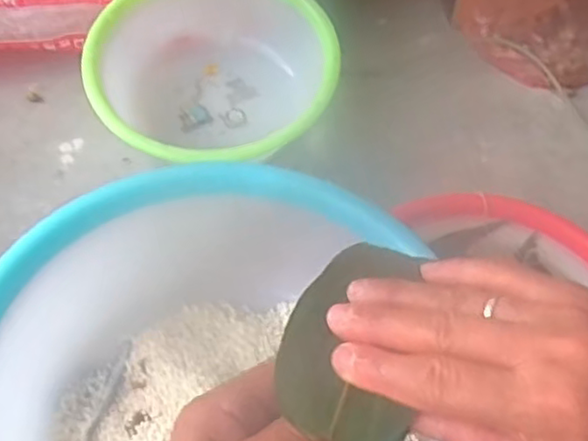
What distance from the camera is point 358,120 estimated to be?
107.4 cm

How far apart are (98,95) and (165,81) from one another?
0.562 ft

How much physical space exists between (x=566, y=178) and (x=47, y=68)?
892 millimetres

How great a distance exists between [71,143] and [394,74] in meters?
0.55

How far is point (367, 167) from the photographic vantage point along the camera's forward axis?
1.05 meters

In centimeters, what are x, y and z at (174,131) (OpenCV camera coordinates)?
(-19.5, -14.5, 109.8)

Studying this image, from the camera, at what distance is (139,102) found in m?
1.11

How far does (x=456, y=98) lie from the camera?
113.7 cm

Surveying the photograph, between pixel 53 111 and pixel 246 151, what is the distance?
390 millimetres

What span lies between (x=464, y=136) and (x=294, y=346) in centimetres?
85.7

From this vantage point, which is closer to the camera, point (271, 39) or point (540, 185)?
point (540, 185)

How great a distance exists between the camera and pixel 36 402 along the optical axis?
529mm

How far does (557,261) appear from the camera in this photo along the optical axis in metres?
0.87

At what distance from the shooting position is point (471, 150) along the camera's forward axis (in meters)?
1.07

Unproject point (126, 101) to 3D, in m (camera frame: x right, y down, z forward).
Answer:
(-0.275, -0.195, 1.103)

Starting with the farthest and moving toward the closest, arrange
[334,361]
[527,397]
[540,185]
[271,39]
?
[271,39] > [540,185] > [334,361] > [527,397]

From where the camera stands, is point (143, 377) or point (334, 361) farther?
point (143, 377)

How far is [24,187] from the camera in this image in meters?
1.03

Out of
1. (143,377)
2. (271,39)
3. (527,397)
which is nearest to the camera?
(527,397)

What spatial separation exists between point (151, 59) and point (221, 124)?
15.6 cm

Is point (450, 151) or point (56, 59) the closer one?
point (450, 151)

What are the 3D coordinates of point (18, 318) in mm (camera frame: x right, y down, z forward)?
(-219, 78, 529)

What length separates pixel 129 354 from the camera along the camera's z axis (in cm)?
57.6
